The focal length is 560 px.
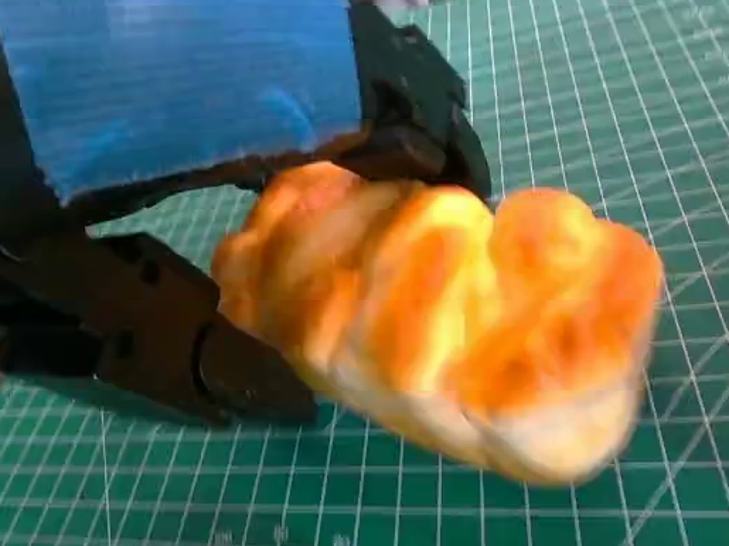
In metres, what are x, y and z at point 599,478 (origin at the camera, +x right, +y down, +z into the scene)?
(0.049, 0.043, 0.116)

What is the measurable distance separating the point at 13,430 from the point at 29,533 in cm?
4.2

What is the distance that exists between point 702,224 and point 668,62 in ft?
0.252

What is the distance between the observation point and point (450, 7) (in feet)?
0.897

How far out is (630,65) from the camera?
19.7cm

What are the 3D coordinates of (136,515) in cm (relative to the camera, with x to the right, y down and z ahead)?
(-6.1, 6.4, 14.7)

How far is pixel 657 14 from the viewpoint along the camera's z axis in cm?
21.0

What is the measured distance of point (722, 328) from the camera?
0.127 m

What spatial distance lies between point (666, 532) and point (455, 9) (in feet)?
0.801

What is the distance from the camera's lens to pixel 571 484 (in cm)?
11.7

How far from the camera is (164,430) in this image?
6.41 inches

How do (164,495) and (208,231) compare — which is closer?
(164,495)

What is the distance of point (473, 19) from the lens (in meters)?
0.258

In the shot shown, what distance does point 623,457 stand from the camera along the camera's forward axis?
0.117 metres

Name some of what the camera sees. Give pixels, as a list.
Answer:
- long bread [452,320]

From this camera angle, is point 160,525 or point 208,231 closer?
point 160,525

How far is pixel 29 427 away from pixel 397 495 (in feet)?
0.428
